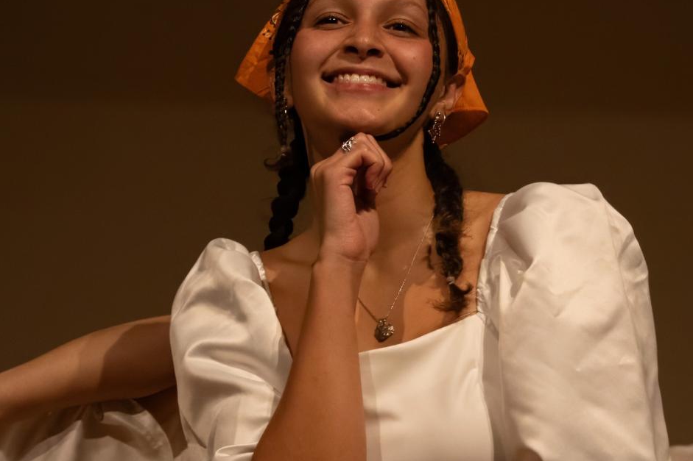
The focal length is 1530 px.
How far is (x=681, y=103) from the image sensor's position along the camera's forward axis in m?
4.09

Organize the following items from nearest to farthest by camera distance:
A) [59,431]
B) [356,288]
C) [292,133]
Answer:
[356,288], [292,133], [59,431]

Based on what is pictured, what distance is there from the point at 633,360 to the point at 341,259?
1.12 ft

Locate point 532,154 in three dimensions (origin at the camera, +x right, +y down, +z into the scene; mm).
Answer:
(495, -201, 4076)

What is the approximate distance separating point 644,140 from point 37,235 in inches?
64.7

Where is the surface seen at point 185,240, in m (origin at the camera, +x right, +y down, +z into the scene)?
(-0.43, 0.03, 4.12)

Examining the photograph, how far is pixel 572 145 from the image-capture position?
4.08 metres

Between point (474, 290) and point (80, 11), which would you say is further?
point (80, 11)

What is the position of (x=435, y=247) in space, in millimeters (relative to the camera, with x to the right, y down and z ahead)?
(107, 20, 1841)

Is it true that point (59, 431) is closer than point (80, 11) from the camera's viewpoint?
Yes

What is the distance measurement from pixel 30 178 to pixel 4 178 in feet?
0.23

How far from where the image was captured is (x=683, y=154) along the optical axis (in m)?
4.08

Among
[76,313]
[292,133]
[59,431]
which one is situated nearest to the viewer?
[292,133]

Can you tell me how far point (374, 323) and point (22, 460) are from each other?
84 centimetres

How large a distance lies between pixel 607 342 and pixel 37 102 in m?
2.82

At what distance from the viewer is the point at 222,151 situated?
417 cm

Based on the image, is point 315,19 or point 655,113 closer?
point 315,19

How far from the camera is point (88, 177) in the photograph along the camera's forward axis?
163 inches

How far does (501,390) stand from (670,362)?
2.43 m

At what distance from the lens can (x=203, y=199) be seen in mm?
4141

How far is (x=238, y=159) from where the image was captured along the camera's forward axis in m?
4.17

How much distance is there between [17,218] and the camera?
13.6 ft

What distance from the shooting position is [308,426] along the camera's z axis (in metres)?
1.61
